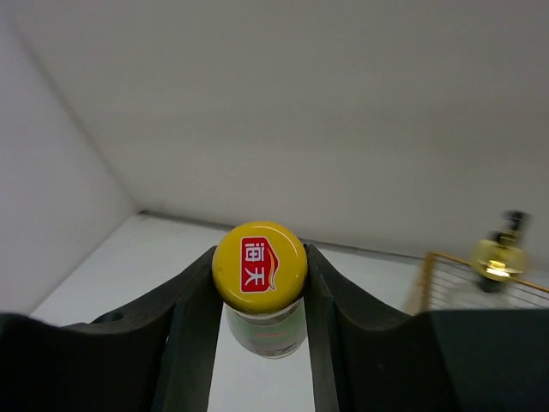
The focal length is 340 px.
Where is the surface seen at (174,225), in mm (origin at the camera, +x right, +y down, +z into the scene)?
(-256, 42, 853)

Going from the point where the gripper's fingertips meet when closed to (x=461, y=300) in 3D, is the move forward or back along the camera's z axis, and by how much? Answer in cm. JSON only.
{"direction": "forward", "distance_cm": 12.3}

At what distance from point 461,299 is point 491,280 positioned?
38 millimetres

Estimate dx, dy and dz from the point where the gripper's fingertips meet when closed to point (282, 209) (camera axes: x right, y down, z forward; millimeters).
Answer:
(18, -18, 549)

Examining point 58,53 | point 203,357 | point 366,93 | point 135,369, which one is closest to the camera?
point 135,369

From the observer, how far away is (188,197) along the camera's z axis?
807mm

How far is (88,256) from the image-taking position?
2.808ft

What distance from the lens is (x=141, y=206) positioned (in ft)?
3.016

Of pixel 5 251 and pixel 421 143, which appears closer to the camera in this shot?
pixel 421 143

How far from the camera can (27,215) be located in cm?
73.0

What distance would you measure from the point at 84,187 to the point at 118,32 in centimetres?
41.5

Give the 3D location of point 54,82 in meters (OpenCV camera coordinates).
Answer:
(-0.485, -0.275, 0.732)

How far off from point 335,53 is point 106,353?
0.477 meters

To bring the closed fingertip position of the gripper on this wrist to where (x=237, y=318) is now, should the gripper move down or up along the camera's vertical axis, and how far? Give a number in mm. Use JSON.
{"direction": "down", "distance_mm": 23}

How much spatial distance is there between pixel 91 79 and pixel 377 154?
0.578 m

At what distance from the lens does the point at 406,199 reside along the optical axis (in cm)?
56.3

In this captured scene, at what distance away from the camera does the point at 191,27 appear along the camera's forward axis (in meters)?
0.512

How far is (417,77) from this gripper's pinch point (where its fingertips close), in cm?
38.7

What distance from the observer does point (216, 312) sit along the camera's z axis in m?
0.119

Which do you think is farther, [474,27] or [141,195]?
[141,195]

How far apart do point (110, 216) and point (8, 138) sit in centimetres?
29.1

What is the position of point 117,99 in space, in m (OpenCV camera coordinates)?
(-0.321, -0.222, 0.682)

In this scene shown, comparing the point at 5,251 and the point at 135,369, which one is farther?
the point at 5,251

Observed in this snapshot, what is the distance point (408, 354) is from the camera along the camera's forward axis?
36 millimetres

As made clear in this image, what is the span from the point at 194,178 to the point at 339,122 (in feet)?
1.208

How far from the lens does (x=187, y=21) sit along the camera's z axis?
1.665ft

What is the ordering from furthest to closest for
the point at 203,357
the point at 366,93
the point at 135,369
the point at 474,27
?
the point at 366,93 → the point at 474,27 → the point at 203,357 → the point at 135,369
